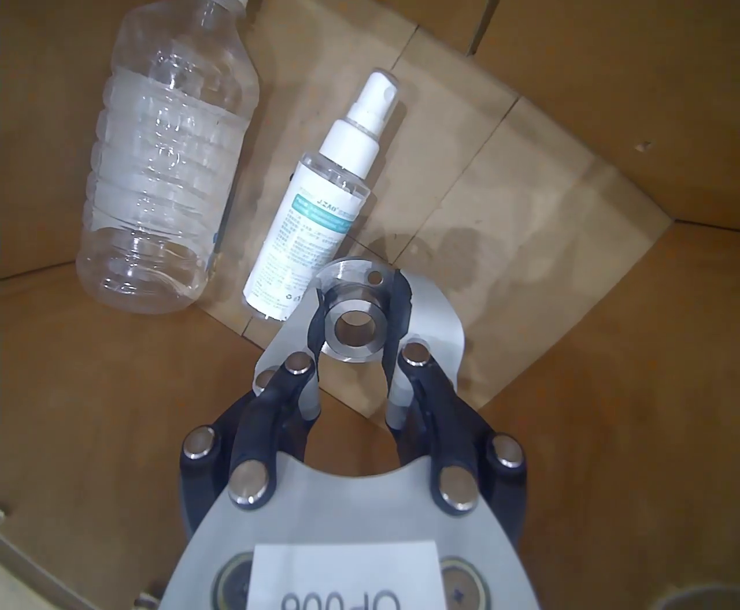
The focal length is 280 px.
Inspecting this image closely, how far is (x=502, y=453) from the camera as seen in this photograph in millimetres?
65

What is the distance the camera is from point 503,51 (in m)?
0.104

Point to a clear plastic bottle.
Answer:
(165, 167)

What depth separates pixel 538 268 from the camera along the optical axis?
154mm

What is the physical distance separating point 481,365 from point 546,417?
48 millimetres

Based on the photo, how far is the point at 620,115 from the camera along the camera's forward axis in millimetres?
94

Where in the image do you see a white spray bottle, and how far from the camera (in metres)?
(324, 214), 0.133 metres

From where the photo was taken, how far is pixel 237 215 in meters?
0.171

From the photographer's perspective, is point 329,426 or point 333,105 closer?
point 333,105

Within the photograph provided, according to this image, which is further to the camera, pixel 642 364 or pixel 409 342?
pixel 642 364

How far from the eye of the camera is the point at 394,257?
16.7cm

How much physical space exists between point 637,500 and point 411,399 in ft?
0.348

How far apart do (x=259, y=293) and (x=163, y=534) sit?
0.117 meters

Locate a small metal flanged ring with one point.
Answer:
(353, 327)

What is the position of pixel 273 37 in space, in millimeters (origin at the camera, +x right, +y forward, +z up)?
(-44, 131, 128)

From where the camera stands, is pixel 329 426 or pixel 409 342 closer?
pixel 409 342

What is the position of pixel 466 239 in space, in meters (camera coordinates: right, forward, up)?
(0.059, 0.155, 0.029)

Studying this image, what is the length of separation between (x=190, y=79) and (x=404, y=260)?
139 millimetres

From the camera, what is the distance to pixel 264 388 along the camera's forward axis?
0.079m

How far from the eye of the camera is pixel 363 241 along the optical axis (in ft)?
0.540
